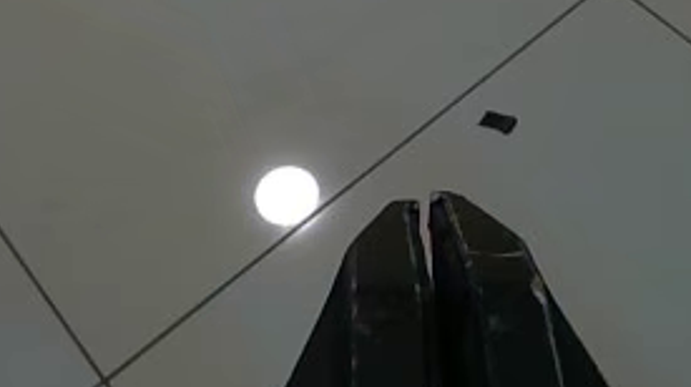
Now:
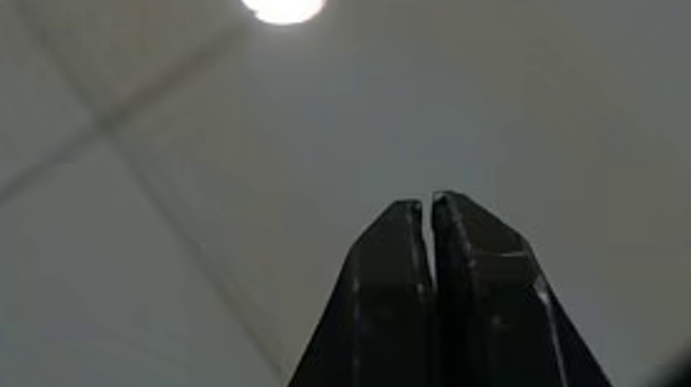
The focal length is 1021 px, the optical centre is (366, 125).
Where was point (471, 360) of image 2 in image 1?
on the gripper
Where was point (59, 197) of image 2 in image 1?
out of view
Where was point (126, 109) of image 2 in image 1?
[123, 359]
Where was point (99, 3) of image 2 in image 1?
[96, 256]
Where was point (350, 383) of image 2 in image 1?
on the gripper
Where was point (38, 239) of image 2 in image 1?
out of view
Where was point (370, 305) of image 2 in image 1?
on the gripper
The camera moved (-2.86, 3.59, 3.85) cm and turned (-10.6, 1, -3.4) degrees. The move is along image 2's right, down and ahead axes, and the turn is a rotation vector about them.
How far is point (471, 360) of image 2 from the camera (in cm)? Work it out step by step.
In image 1: it moves with the camera, so can't triangulate
Depth ≈ 8.0 cm
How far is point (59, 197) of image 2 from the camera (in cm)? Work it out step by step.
In image 1: out of view, so can't triangulate
Depth ≈ 78.9 cm
